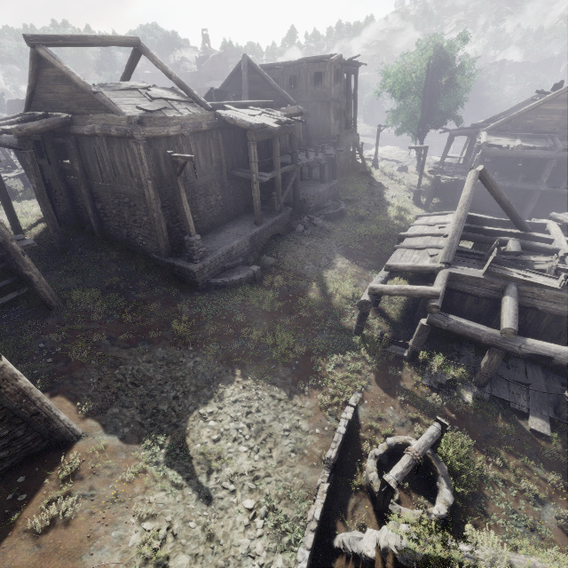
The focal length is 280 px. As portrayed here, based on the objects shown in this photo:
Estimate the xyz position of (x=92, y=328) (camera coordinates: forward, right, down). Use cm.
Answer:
(1011, -681, 160)

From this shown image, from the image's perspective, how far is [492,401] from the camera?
9688 mm

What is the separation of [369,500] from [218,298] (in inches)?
367

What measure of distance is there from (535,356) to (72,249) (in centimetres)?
2040

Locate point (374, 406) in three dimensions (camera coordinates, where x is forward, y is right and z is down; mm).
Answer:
(9484, 3038, 4075)

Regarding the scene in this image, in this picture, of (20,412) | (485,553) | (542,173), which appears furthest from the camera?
(542,173)

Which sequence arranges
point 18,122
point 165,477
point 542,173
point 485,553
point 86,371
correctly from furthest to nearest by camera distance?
point 542,173, point 18,122, point 86,371, point 165,477, point 485,553

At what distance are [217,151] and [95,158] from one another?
19.3 feet

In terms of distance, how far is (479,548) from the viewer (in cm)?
430

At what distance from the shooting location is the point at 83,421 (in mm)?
7348

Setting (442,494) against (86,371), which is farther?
(86,371)

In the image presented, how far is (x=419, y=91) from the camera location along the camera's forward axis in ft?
101

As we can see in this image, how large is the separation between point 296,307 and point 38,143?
16889 mm

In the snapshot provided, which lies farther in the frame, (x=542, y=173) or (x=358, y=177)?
(x=358, y=177)

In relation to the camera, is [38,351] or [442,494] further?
[38,351]

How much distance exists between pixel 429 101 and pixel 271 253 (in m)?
28.4

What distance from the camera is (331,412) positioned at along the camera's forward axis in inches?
365

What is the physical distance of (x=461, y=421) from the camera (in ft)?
29.8

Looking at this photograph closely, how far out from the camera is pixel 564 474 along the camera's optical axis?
7828mm

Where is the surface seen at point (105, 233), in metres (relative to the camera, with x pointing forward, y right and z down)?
(15.89, -10.01, -2.81)

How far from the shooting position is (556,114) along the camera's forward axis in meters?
20.8

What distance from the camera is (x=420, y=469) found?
762 centimetres

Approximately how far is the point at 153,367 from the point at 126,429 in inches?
92.5
